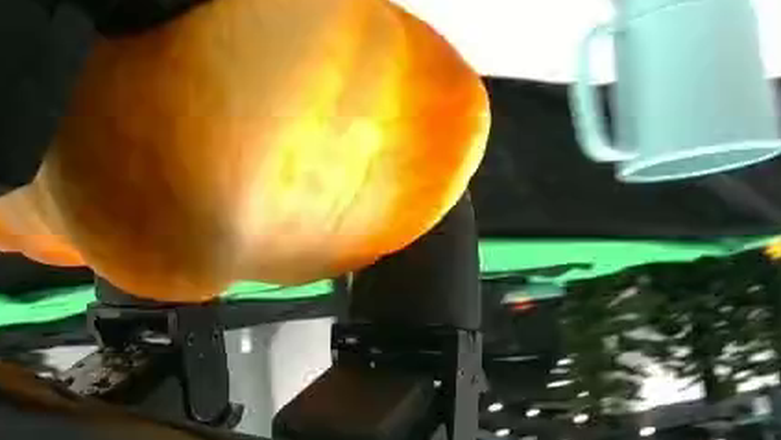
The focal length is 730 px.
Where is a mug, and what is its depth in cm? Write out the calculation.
Position in the image: (698, 110)
Edges: (571, 101), (759, 47)
Apparent size = √((759 − 571)² + (101 − 47)²) = 196 px
Physical size ≈ 8.9 cm
Depth = focal length × physical size / apparent size = 730 × 8.9 / 196 = 33.1 cm
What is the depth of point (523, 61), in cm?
46.7
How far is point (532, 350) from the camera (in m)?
3.486
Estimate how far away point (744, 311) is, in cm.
382.2
